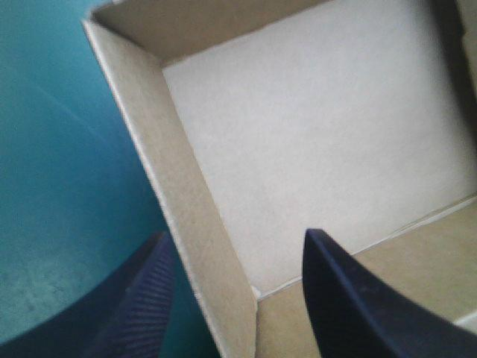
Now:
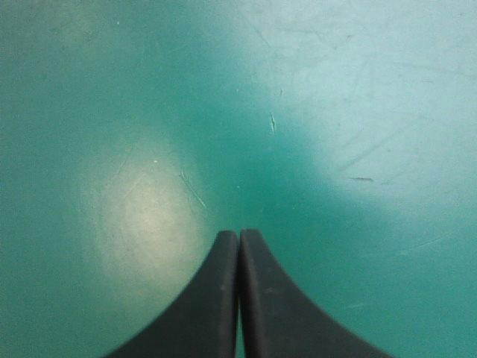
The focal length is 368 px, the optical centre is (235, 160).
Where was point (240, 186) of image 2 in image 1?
out of view
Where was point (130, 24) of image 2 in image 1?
out of view
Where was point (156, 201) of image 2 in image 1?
out of view
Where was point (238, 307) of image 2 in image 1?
on the gripper
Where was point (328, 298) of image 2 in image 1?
out of view
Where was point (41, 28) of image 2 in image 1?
out of view
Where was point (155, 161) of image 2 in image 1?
out of view
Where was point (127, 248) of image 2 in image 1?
out of view
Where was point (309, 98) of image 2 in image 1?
out of view
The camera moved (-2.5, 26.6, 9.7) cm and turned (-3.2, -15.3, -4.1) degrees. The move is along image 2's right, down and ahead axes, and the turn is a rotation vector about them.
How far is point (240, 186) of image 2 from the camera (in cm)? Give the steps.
Same point in image 1: out of view, so can't triangulate
Depth by eye ≈ 19.0 cm
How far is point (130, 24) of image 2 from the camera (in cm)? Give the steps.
Same point in image 1: out of view, so can't triangulate
Depth by eye ≈ 19.3 cm
